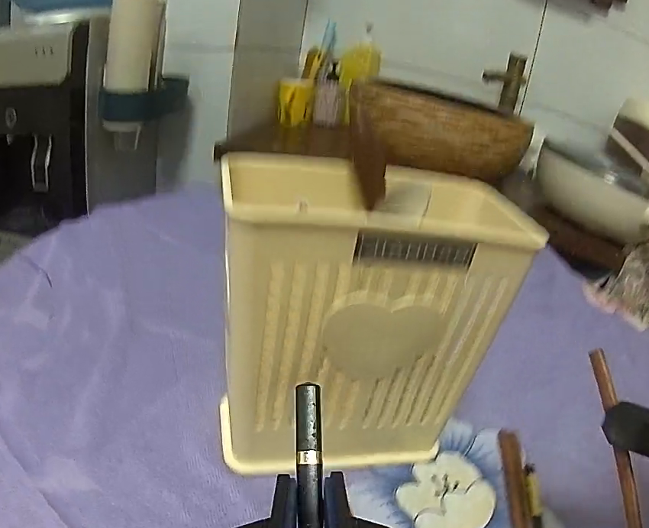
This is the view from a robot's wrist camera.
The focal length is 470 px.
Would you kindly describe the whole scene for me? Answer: A slotted cream plastic container stands on a purple cloth, with a dark pen-like object held upright by the gripper in front of it. Behind it are a brown wooden basin, a yellow cup holding toothbrushes and a pale tiled wall. A black and silver appliance is at the left, and some brown sticks lie at the lower right.
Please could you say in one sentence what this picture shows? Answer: The picture shows a gripper holding a dark pen-like object in front of a cream plastic container on a purple cloth, with household items behind.
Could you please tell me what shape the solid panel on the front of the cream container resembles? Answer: The solid panel looks like a pair of overlapping hearts set among vertical slots.
is the cream holder seen at [358, 326] further away than 0.12 m from cam
Answer yes or no. Answer: yes
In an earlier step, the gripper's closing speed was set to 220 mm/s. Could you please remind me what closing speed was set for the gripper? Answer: 220 mm/s
The surface at [38, 204] and the cream holder seen at [358, 326]: distance in meters? Answer: 0.819 m
